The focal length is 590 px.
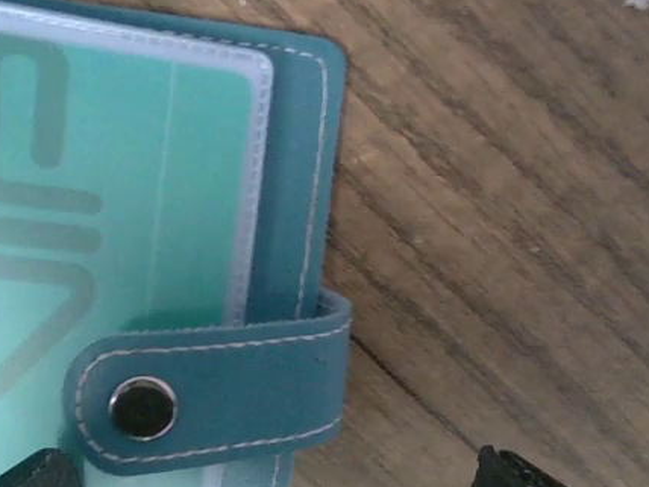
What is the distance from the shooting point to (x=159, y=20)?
9.5cm

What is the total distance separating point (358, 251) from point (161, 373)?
0.142 feet

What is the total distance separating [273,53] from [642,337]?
0.298 feet

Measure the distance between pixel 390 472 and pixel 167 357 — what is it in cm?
5.8

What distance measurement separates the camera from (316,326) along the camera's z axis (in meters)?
0.09

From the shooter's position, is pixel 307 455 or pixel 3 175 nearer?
pixel 3 175

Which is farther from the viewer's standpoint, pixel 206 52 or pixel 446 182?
pixel 446 182

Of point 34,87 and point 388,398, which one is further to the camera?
point 388,398

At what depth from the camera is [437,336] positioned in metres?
0.12

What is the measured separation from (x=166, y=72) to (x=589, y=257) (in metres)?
0.09

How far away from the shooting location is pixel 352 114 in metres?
0.10

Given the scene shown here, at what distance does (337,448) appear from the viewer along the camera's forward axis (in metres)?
0.12

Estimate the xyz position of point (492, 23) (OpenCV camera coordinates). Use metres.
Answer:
(0.029, -0.038, 0.108)

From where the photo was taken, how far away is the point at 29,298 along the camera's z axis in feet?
0.28

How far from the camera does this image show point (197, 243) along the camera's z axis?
3.61 inches

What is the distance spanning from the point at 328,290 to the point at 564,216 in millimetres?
47

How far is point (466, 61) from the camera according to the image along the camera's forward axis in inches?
4.24

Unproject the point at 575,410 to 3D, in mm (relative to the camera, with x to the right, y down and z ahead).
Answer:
(51, 34, 123)

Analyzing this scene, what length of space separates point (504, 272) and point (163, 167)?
66 millimetres

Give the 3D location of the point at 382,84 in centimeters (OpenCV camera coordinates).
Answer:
(1.0, -2.8, 10.6)

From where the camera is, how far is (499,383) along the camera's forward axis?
0.390 ft
